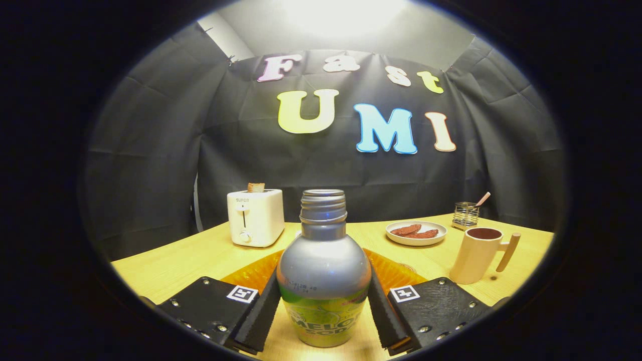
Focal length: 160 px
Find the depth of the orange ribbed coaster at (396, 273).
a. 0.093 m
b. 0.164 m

a

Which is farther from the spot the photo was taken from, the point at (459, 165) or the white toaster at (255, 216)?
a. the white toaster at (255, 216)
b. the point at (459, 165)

b

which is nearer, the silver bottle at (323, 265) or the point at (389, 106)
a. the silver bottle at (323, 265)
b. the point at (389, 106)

a

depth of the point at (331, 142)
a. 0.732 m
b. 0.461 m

a

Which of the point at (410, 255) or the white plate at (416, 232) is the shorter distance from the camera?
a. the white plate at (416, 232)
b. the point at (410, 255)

b

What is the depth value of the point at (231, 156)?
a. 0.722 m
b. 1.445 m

a

